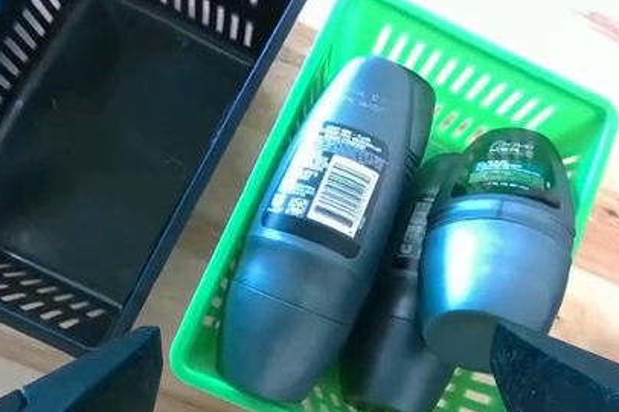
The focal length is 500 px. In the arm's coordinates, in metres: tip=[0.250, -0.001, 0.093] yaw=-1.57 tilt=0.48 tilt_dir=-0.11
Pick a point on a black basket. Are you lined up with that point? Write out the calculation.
Black basket: at (11, 173)
Going straight down, the gripper lands at: (319, 347)
Offset right in the image ≈ -0.127 m
Offset up in the image ≈ 0.072 m
Image right, in the arm's axes = (cos(yaw), sin(yaw)) = (cos(-1.57), sin(-1.57)) = (0.001, -1.000)
Image up, in the arm's axes = (-sin(yaw), cos(yaw)) = (1.000, 0.001)
Move = offset right × image right + offset up × image up = -0.127 × (0.001, -1.000) + 0.072 × (1.000, 0.001) = (0.072, 0.127) m
Target = tip + move = (0.250, -0.001) + (0.072, 0.127) = (0.322, 0.126) m
Length of the move = √(0.072² + 0.127²) = 0.146 m
Lined up (within 0.02 m)? 0.146 ≥ 0.02, so no
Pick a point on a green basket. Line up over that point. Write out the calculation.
Green basket: at (499, 92)
Going straight down, the gripper lands at: (319, 347)
Offset right in the image ≈ 0.075 m
Offset up in the image ≈ 0.099 m
Image right, in the arm's axes = (cos(yaw), sin(yaw)) = (cos(-1.57), sin(-1.57)) = (0.001, -1.000)
Image up, in the arm's axes = (-sin(yaw), cos(yaw)) = (1.000, 0.001)
Move = offset right × image right + offset up × image up = 0.075 × (0.001, -1.000) + 0.099 × (1.000, 0.001) = (0.099, -0.075) m
Target = tip + move = (0.250, -0.001) + (0.099, -0.075) = (0.349, -0.076) m
Length of the move = √(0.099² + (-0.075)²) = 0.124 m
Lined up already (within 0.02 m)? 0.124 ≥ 0.02, so no
